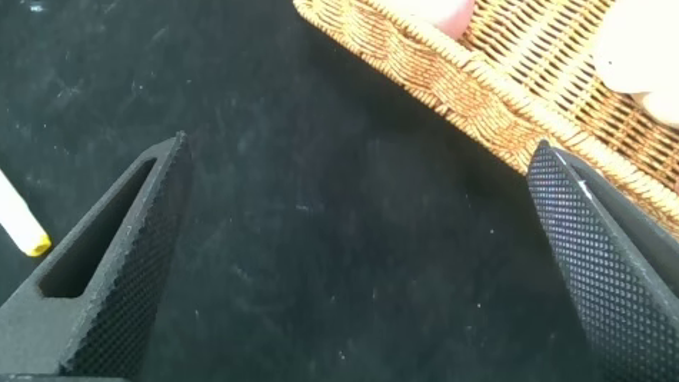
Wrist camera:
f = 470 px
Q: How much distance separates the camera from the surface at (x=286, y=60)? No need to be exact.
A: 11 in
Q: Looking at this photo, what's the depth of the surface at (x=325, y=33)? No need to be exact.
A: 11 in
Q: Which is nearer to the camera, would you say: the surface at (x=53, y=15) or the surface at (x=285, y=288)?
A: The surface at (x=285, y=288)
